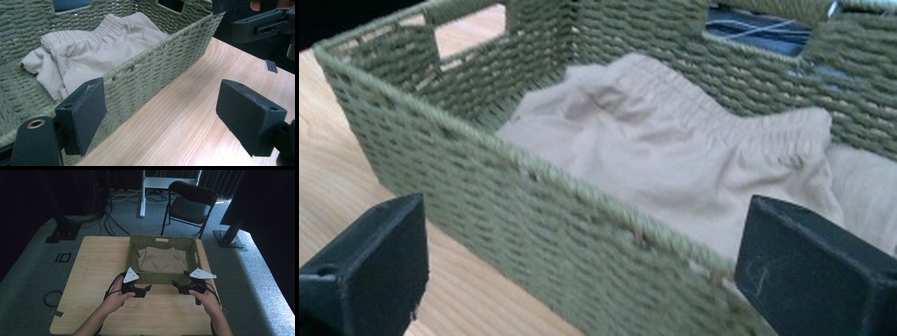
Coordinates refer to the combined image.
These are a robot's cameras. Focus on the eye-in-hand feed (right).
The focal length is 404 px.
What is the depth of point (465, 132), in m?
0.184
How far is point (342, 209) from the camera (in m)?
0.322
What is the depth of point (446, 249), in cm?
28.7
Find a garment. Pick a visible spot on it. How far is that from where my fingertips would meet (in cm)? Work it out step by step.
Where the fingertips would meet: at (573, 231), depth ≈ 11.2 cm
Garment: at (669, 145), depth ≈ 28.9 cm
Ahead = object depth − fingertip depth = 28.9 − 11.2 = 17.7 cm
Right of the fingertips ≈ 8.3 cm
Down from the fingertips ≈ -4.8 cm
Distance = √(ahead² + right² + down²) = √(17.7² + 8.3² + (-4.8)²) = 20.1 cm
